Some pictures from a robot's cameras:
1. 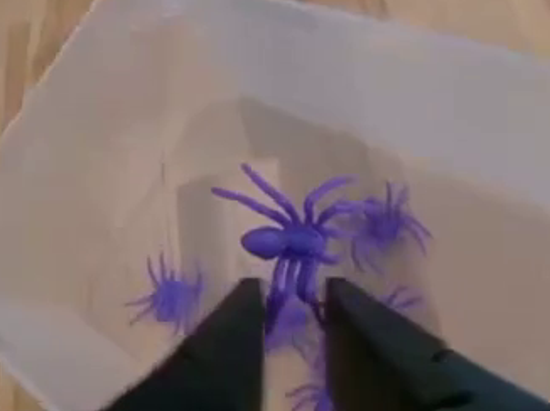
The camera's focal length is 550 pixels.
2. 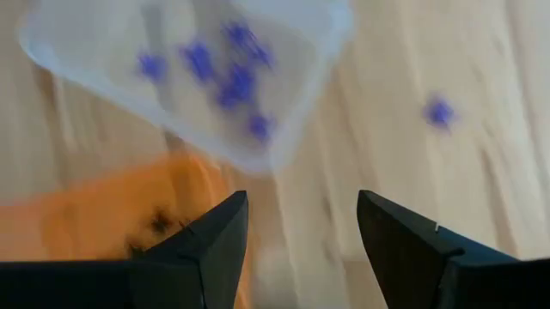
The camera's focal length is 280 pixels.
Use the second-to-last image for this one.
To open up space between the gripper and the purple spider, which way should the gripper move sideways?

right

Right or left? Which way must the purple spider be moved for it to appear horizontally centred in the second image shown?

right

